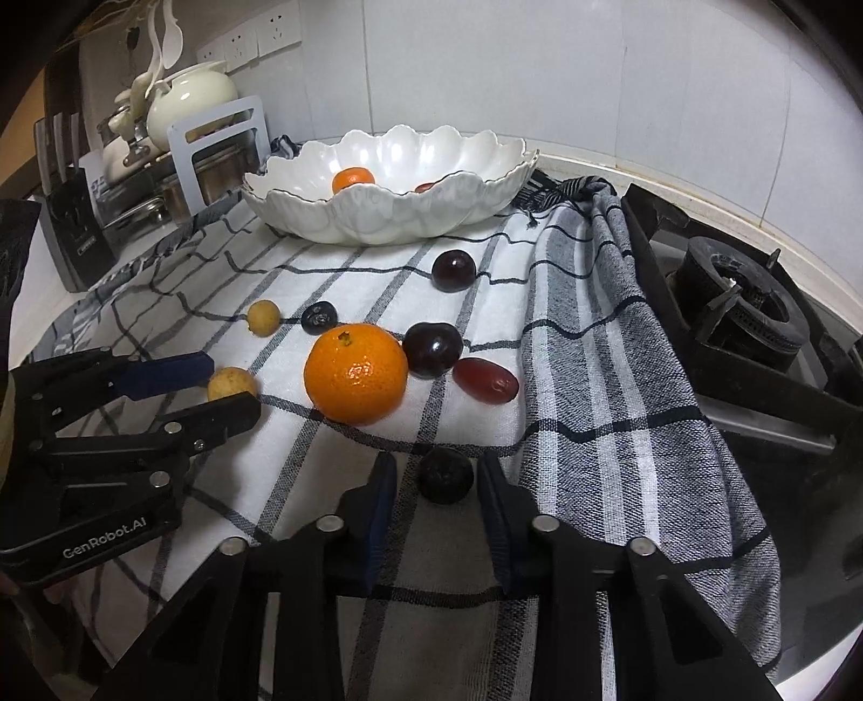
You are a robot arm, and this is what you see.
Given a 3in finger opening, is the large orange at (355, 376) too wide? (Y/N)

N.

Which way along the image's horizontal axis does the red oval fruit at (490, 383) need to go to meet the wrinkled black fruit at (322, 317)? Reply with left or right.

Left.

in this photo, which way does the red oval fruit at (490, 383) have to slide to end up at the large orange at (355, 376): right or left?

Left.

To reach the small dark fruit at (445, 475), which vertical direction in the picture must the wrinkled black fruit at (322, 317) travel?

Down.

So to get the small dark fruit at (445, 475) to the wrinkled black fruit at (322, 317), are we moving it closer to the camera or farther from the camera?

Farther.

How should the red oval fruit at (490, 383) be displaced, using the camera's left/right, up/down and forward/back directions, so that it sits where the small dark fruit at (445, 475) is?

0.8in left, 1.3in down, 1.1in back.

